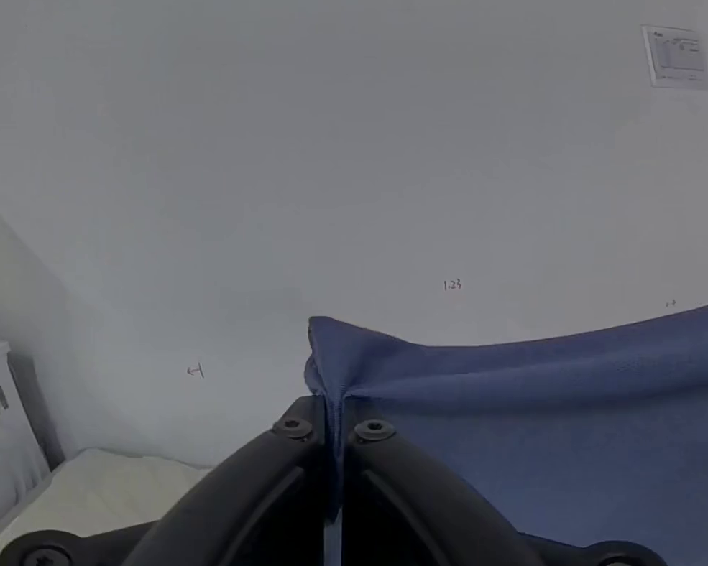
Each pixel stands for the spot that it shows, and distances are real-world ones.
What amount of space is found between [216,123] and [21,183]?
660mm

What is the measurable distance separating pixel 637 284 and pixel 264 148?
95.9 cm

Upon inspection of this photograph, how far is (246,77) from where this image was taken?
2.613ft

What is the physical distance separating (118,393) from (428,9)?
127.8 cm

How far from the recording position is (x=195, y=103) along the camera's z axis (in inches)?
32.17

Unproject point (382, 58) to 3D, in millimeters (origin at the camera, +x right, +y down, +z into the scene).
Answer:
(63, -471, 773)

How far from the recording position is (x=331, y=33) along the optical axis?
0.762m

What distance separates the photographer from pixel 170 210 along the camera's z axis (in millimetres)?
888

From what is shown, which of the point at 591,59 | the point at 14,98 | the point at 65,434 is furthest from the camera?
the point at 65,434

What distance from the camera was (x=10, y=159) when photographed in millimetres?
879

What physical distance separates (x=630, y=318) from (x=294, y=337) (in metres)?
0.839

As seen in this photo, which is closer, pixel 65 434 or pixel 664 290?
pixel 664 290

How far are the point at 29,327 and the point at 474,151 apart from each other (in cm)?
135.8

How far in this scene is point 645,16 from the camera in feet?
2.270

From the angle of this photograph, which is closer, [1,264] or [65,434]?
[1,264]

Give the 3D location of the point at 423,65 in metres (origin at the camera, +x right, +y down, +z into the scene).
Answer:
(0.152, -0.455, 0.773)

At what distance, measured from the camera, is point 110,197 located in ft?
2.918

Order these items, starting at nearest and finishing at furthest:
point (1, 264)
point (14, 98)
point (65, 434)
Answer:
point (14, 98)
point (1, 264)
point (65, 434)

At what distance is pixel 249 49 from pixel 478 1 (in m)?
0.526

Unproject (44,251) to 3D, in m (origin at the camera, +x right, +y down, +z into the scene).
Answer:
(-0.878, -0.058, 0.945)

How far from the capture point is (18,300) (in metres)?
0.999

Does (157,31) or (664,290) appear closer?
(157,31)

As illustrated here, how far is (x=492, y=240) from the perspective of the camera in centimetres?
86.5
